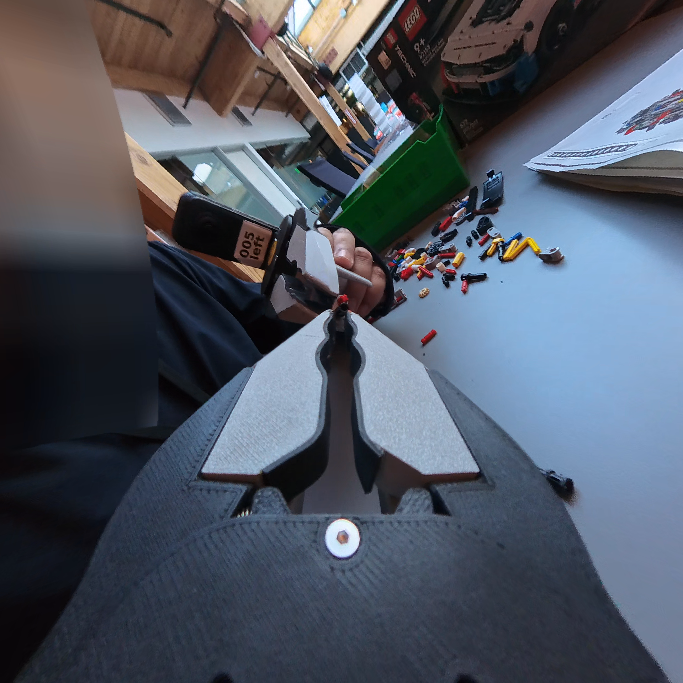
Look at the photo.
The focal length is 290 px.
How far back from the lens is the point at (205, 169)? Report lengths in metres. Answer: 4.033 m
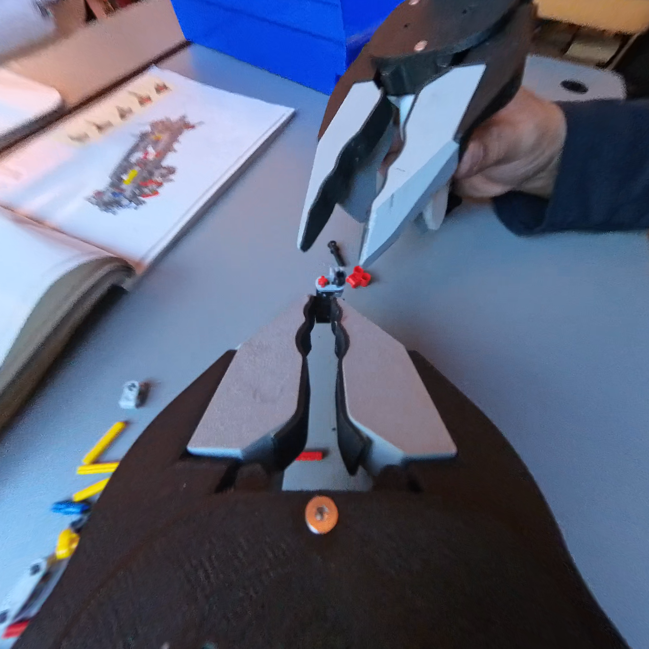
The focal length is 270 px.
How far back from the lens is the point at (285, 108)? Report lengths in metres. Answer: 0.311 m
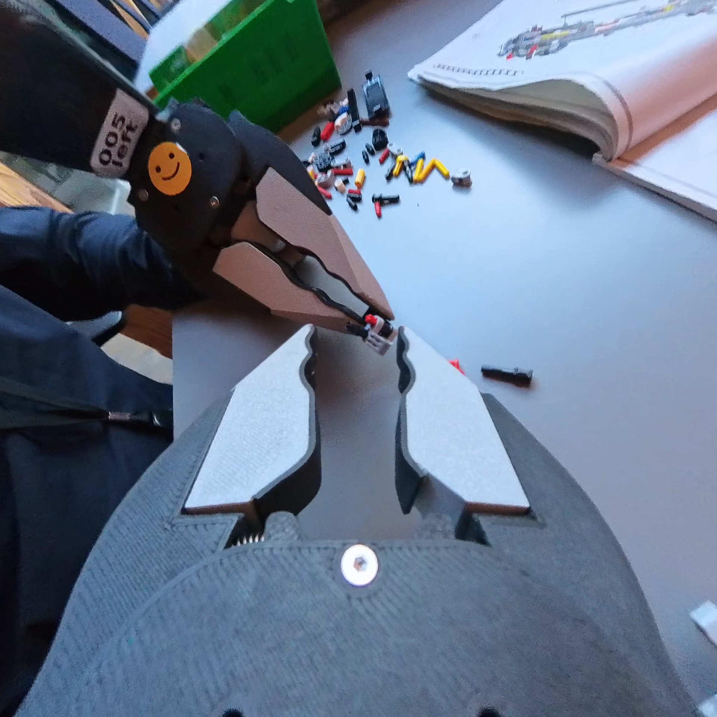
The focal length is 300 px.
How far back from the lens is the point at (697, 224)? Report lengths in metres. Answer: 0.153 m
